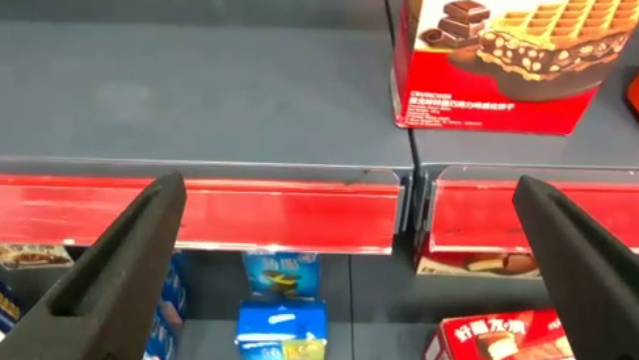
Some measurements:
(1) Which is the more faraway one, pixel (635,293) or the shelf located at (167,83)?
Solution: The shelf located at (167,83)
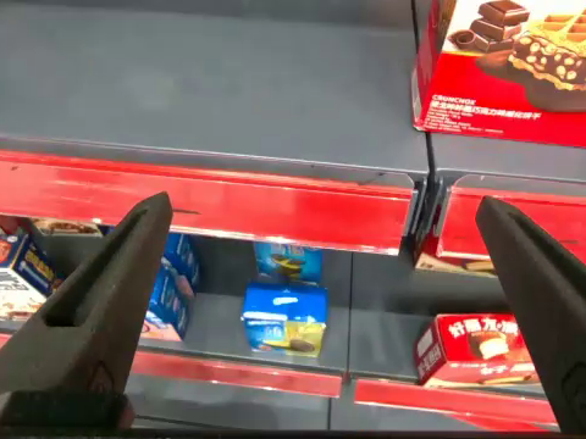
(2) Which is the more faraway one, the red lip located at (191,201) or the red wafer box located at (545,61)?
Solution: The red lip
